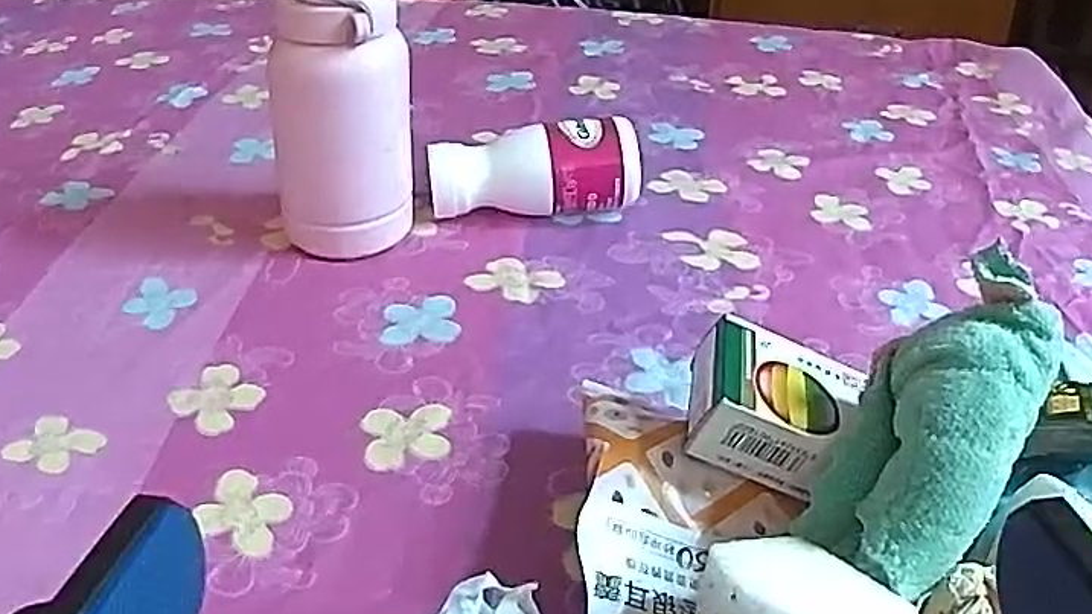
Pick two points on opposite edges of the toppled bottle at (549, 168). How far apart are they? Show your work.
Actual size ≈ 11.6 cm
Edges: (419, 176), (643, 163)
Apparent size = √((643 − 419)² + (176 − 163)²) = 224 px
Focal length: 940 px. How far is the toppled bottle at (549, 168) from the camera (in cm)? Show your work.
Depth = focal length × actual size / apparent size = 940 × 11.6 / 224 = 48.7 cm
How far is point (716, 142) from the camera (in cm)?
61.0
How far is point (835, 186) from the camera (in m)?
0.566
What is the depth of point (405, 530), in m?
0.311
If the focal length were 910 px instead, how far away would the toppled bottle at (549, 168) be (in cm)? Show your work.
Depth = focal length × actual size / apparent size = 910 × 11.6 / 224 = 47.1 cm
